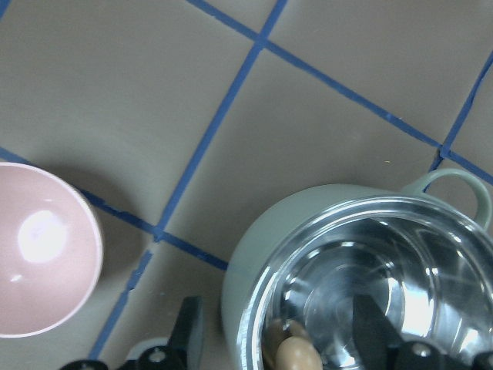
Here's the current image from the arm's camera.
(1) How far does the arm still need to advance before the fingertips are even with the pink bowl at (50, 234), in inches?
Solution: Looks like 7.8 inches.
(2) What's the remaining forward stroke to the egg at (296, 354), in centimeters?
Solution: 16.5 centimeters or so.
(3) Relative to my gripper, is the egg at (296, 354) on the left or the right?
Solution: Right!
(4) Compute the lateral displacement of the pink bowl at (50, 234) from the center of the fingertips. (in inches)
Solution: About 8.3 inches left, I think.
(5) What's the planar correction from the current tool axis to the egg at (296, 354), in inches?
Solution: It's 1.3 inches right and 4.7 inches down.
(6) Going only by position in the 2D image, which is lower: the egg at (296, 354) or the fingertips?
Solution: In the 2D image, the egg at (296, 354) appears lower than the fingertips.
